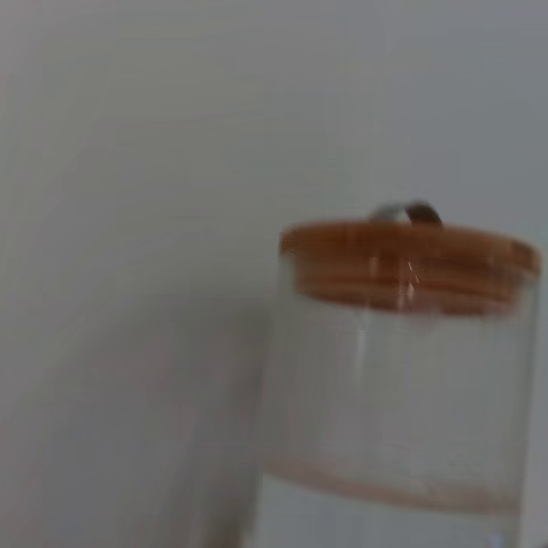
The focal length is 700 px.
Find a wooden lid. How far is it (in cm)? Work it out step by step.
Pixel: (415, 267)
Endpoints: (406, 311), (412, 223)
Size in pixels = √((412 − 406)² + (311 − 223)²) = 88 px
Physical size ≈ 4.6 cm
Distance = focal length × physical size ÷ size in pixels = 700 × 4.6 ÷ 88 = 36.6 cm
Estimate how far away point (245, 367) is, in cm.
47.4
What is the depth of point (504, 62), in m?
0.595
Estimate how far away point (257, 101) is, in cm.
47.4
